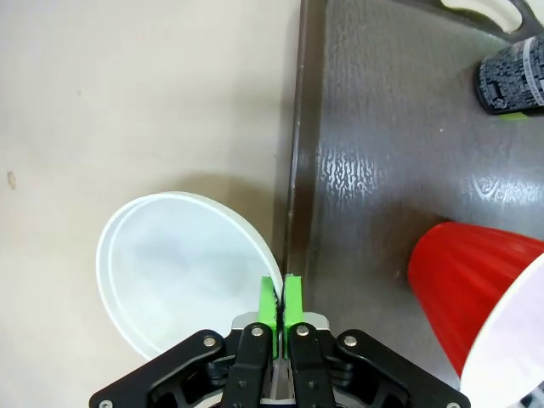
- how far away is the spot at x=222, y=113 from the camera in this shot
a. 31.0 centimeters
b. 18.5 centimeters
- b
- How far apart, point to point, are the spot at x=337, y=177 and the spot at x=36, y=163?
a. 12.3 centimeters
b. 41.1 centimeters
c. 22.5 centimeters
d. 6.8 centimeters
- c
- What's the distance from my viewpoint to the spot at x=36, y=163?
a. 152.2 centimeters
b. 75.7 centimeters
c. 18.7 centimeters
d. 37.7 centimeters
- c
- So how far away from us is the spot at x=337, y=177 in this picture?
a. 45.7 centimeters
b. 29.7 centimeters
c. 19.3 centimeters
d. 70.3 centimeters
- c
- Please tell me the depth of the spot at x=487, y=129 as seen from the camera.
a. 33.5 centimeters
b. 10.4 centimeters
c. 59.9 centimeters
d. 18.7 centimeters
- d
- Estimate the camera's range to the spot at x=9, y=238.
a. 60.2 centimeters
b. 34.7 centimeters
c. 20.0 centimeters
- c
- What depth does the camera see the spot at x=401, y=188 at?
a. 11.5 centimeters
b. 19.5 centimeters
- b
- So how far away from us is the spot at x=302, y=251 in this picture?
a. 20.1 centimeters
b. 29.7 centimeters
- a
